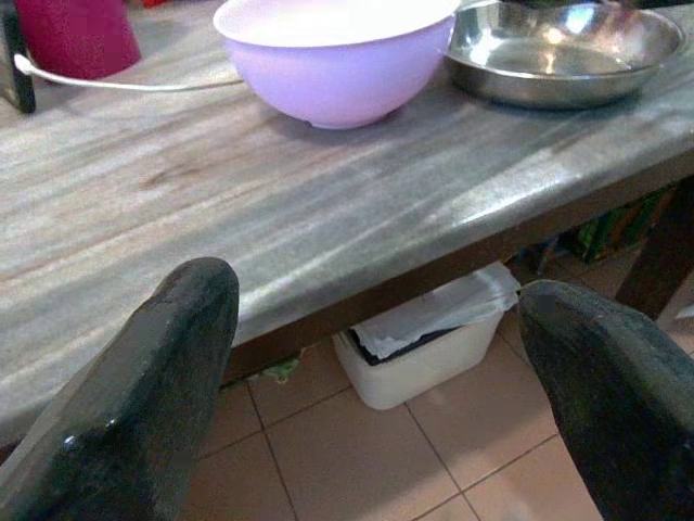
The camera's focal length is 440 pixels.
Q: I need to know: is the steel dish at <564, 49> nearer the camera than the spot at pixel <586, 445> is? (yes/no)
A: No
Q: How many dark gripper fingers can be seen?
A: There are two dark gripper fingers.
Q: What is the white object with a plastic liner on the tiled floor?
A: It looks like a small trash bin.
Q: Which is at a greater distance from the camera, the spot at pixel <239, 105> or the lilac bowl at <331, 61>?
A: spot at pixel <239, 105>
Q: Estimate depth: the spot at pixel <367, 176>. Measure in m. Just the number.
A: 0.236
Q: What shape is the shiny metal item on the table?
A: Round and shallow
